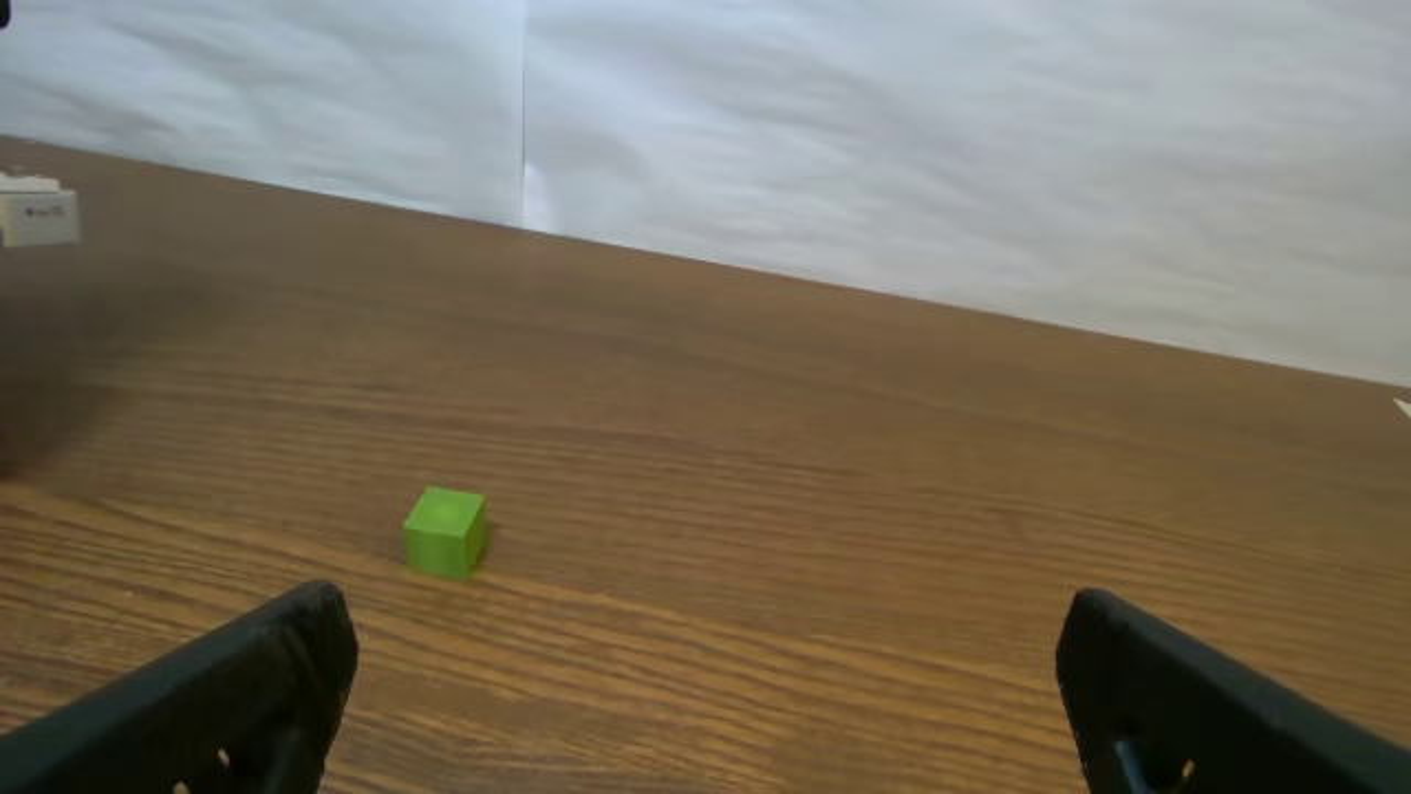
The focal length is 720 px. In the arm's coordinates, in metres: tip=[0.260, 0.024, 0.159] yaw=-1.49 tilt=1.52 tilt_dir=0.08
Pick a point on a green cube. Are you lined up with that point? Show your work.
Green cube: pixel (444, 526)
Spot straight below the gripper: below the picture
Offset right in the picture: about -0.096 m
Offset up in the picture: about 0.163 m
Picture right, in the arm's axes = (cos(yaw), sin(yaw)) = (cos(-1.49), sin(-1.49)) = (0.081, -0.997)
Picture up, in the arm's axes = (-sin(yaw), cos(yaw)) = (0.997, 0.081)
Move = offset right * picture right + offset up * picture up = -0.096 * (0.081, -0.997) + 0.163 * (0.997, 0.081) = (0.155, 0.109) m
New position = tip + move = (0.260, 0.024) + (0.155, 0.109) = (0.415, 0.133) m
Length of the move = sqrt(0.155^2 + 0.109^2) = 0.189 m
Lined up (within 0.02 m)? 0.189 >= 0.02, so no
